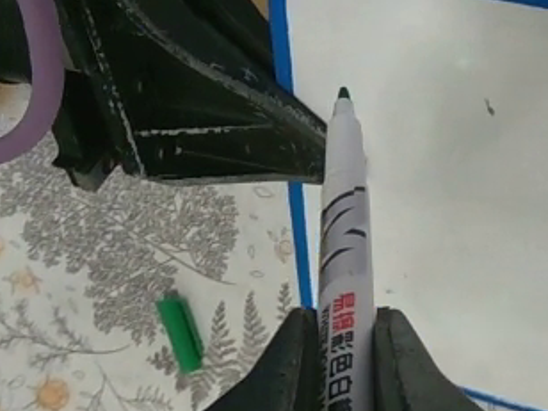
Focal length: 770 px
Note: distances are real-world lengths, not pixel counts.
line length point (x=29, y=340) to point (x=171, y=189): 12.2 cm
point (x=73, y=337) / point (x=105, y=235) distance: 6.0 cm
distance camera to point (x=29, y=340): 45.4 cm
point (x=198, y=120) distance from lens: 27.1 cm
